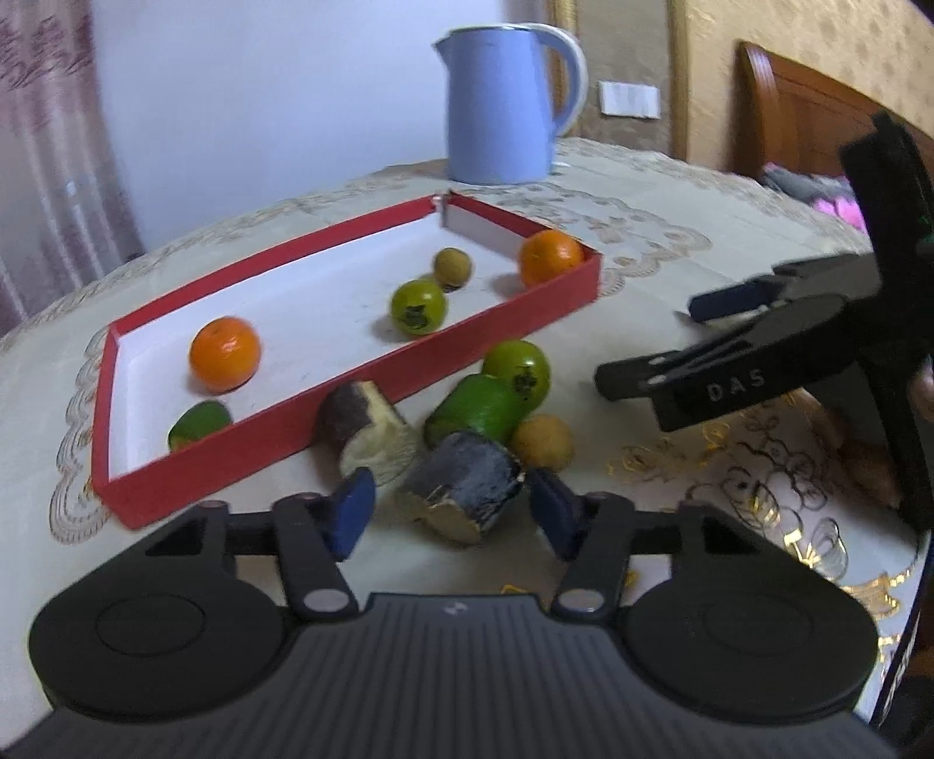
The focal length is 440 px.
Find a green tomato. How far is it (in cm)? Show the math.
Pixel: (520, 368)
Endpoints: (495, 346), (547, 394)
Span in the image = √((547 − 495)² + (394 − 346)²) = 71 px
Real span ≈ 3.2 cm
Distance = focal length × real span / span in the image = 440 × 3.2 / 71 = 19.8 cm
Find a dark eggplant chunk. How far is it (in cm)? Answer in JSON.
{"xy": [462, 497], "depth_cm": 13.5}
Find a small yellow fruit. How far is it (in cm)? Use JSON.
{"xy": [543, 441], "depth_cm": 16.4}
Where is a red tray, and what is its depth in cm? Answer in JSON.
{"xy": [234, 462], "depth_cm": 16.9}
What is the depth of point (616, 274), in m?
0.31
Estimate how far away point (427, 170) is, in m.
0.63
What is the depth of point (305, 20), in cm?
77.8
